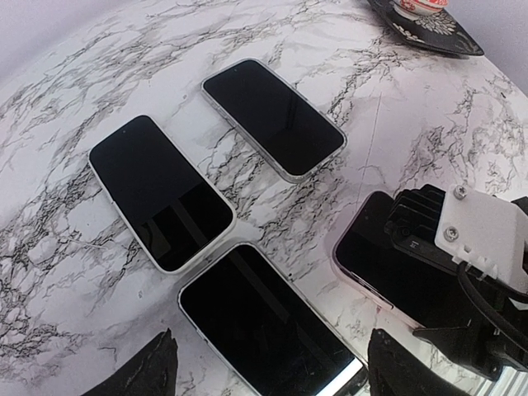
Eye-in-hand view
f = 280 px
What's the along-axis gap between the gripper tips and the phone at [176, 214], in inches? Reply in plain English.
Ignoring sideways offset, the phone at [176, 214] is ahead of the fingertips along the approach axis by 4.9 in.
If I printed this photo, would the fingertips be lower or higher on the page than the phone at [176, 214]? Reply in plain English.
In the photo, the fingertips appear lower than the phone at [176, 214].
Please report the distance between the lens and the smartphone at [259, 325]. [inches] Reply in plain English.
The camera is separated from the smartphone at [259, 325] by 7.2 in.
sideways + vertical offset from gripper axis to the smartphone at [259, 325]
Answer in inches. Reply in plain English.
To center the smartphone at [259, 325] on the tool axis, the gripper moves 0.3 in to the left and 2.7 in down.
